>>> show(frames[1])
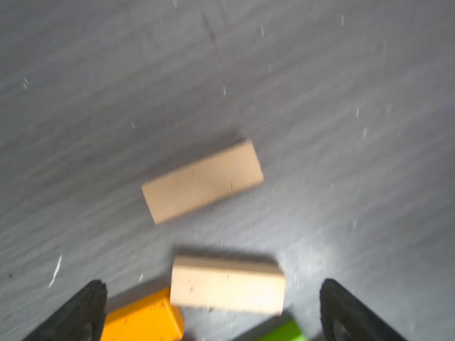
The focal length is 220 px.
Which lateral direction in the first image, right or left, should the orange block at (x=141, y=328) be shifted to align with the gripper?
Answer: Right
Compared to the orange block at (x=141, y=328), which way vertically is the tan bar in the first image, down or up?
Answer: Up
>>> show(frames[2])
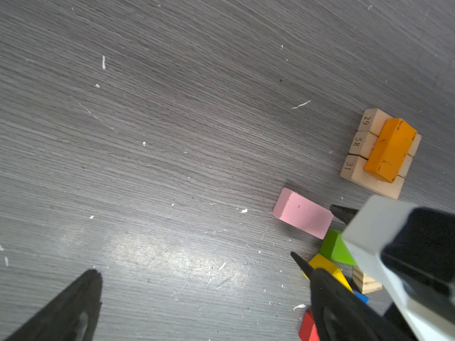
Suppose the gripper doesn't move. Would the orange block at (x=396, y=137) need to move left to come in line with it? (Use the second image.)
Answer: Yep
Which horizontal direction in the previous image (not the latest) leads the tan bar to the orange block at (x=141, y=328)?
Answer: Left
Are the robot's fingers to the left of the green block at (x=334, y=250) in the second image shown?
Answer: Yep
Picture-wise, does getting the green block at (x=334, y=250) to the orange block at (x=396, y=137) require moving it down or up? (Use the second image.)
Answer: Up
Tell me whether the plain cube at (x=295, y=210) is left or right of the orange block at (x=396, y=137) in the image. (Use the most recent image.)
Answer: Left
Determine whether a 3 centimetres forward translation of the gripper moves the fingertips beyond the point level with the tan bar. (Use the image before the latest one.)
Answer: Nope
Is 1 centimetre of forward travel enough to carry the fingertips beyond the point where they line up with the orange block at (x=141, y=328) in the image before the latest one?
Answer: Nope
